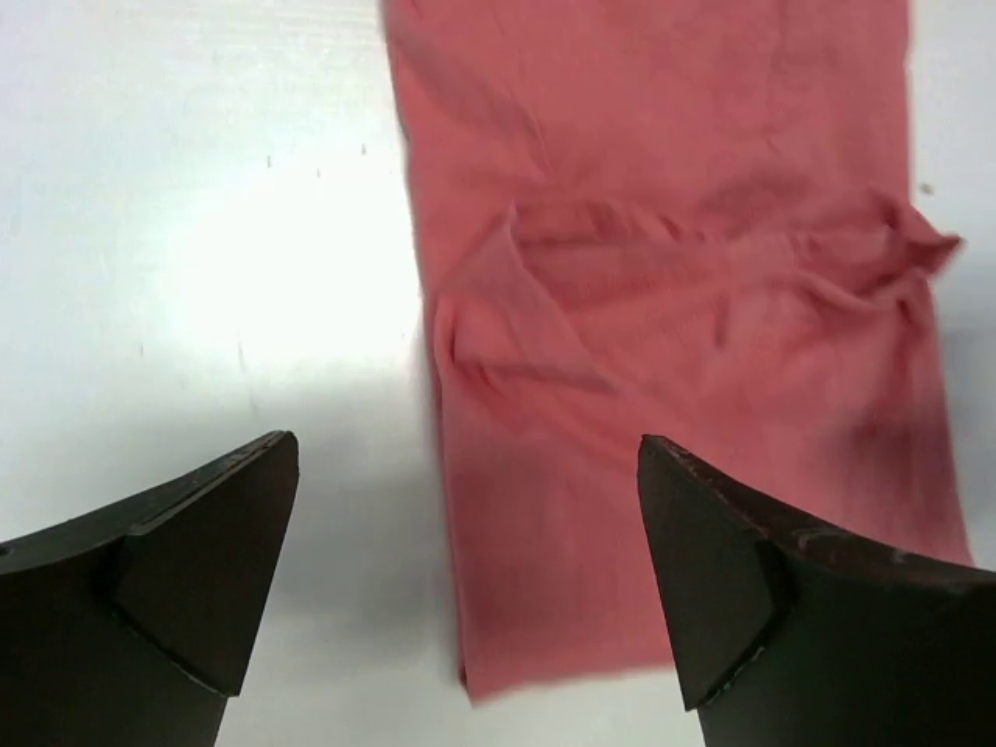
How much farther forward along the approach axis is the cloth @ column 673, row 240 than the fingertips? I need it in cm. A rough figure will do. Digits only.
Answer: 13
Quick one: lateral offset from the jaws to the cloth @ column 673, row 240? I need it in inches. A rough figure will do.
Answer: right 3
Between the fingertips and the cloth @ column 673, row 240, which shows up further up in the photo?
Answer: the cloth @ column 673, row 240
